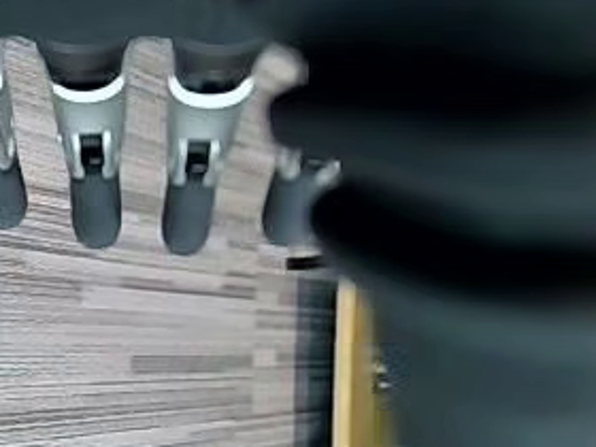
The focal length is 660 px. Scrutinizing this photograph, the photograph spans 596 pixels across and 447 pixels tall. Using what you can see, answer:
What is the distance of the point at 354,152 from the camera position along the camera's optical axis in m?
0.073

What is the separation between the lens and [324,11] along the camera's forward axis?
0.069 metres

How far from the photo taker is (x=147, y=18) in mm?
92

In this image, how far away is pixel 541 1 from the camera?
5.8 centimetres

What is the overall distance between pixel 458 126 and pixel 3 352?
0.797 meters

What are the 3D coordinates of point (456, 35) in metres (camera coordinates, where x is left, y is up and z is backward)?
(-0.013, 0.015, -0.063)

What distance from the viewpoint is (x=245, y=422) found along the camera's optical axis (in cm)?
114.5

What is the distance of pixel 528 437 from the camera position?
0.074 m

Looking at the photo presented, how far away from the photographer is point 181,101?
0.137 m

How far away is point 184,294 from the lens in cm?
103.2

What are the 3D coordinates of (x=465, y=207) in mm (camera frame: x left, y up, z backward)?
(-15, 1, -67)

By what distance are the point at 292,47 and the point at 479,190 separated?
28 millimetres

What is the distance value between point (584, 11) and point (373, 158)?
0.021m

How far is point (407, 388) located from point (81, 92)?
9.1cm

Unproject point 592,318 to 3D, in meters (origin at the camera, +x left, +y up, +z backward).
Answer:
(-0.026, -0.009, -0.065)

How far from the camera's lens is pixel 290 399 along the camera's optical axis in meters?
1.280

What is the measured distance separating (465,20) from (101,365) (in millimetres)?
889
